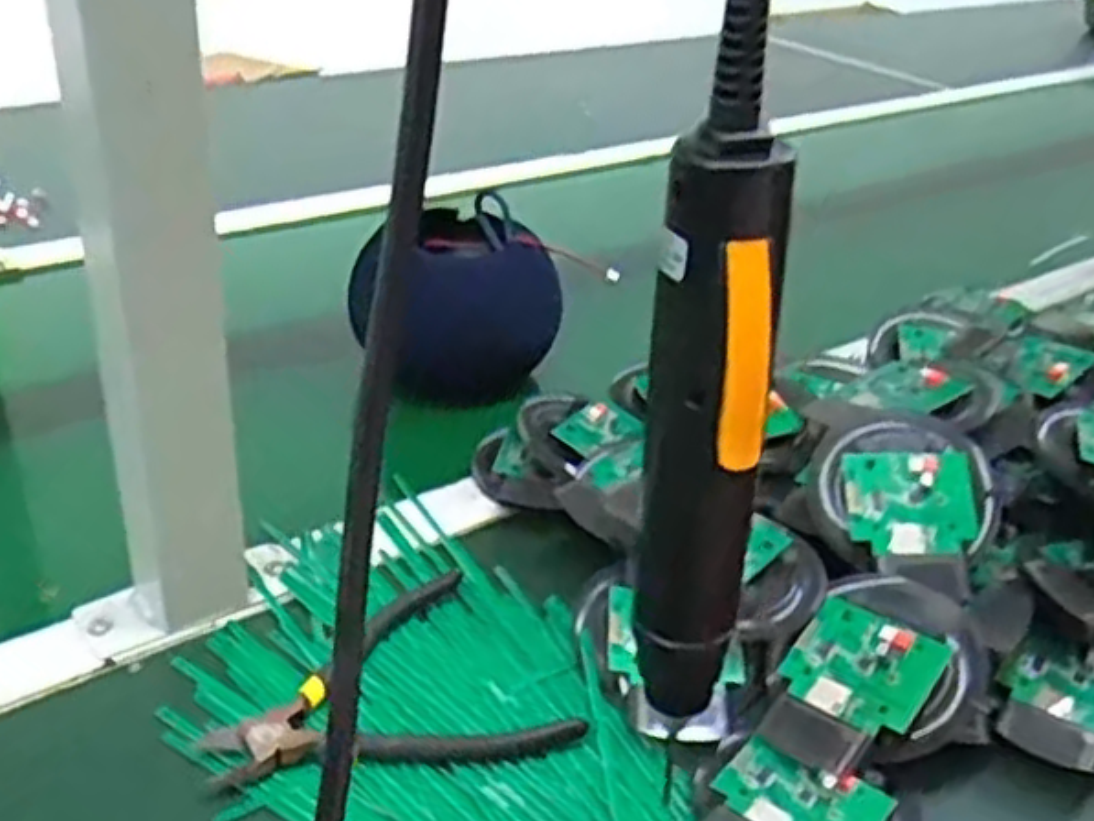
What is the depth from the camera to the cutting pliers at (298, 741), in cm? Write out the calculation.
Opposite edges: (211, 779), (586, 733)
Actual span across the line of sight: about 16.2 cm
Apparent span = sqrt((586 - 211)^2 + (779 - 733)^2) = 378 px
Focal length: about 1120 px
Depth = focal length * actual span / apparent span = 1120 * 16.2 / 378 = 48.0 cm
